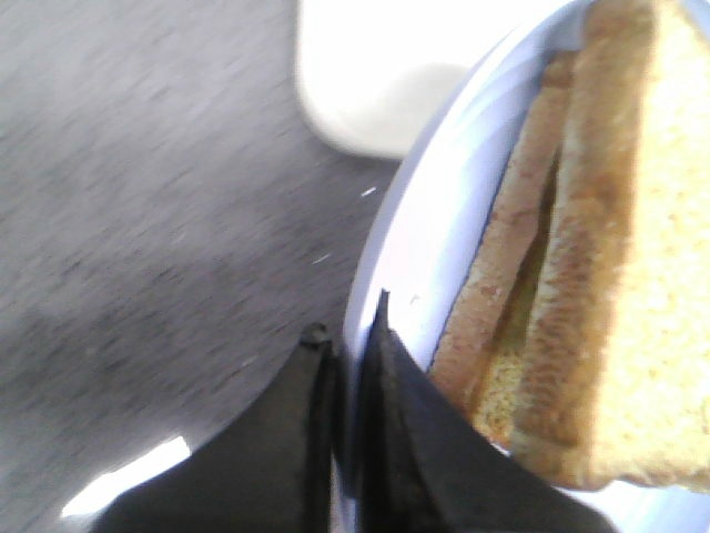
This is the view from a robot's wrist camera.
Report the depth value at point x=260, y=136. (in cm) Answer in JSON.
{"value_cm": 23.4}

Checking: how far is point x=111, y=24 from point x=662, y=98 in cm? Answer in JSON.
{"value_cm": 19.3}

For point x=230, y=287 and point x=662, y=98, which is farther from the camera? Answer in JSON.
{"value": "point x=230, y=287"}

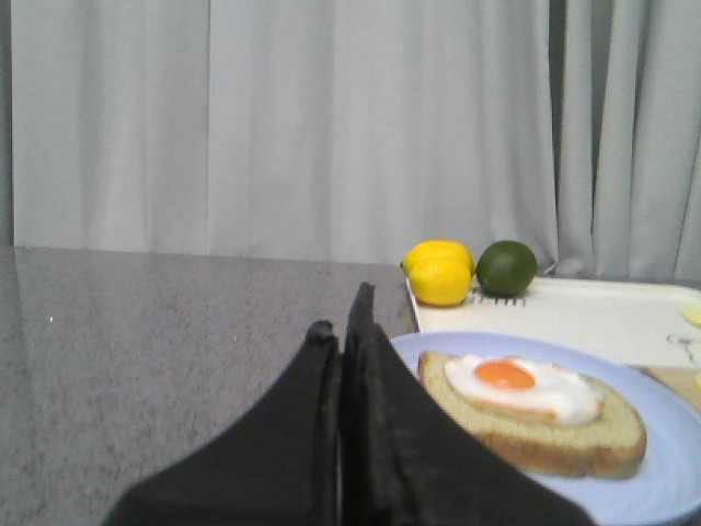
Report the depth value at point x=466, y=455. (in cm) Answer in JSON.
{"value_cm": 7.0}

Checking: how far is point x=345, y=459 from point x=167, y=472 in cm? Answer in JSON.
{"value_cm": 4.4}

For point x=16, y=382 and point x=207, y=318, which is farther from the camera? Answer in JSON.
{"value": "point x=207, y=318"}

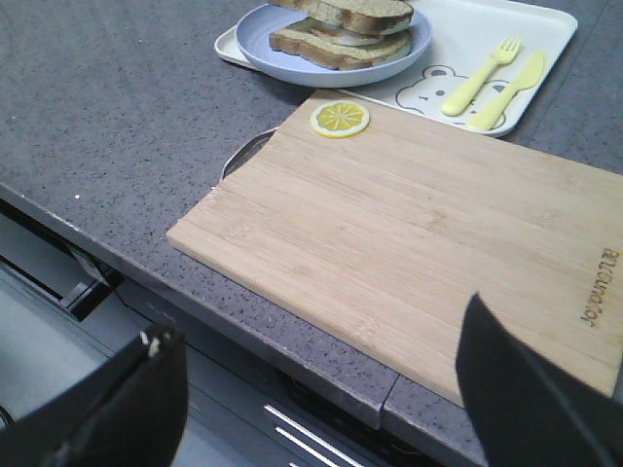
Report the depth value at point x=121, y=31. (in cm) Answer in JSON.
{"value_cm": 67.9}

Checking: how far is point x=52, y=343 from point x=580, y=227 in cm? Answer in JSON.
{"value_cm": 130.5}

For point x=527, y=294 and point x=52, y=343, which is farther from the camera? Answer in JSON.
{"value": "point x=52, y=343"}

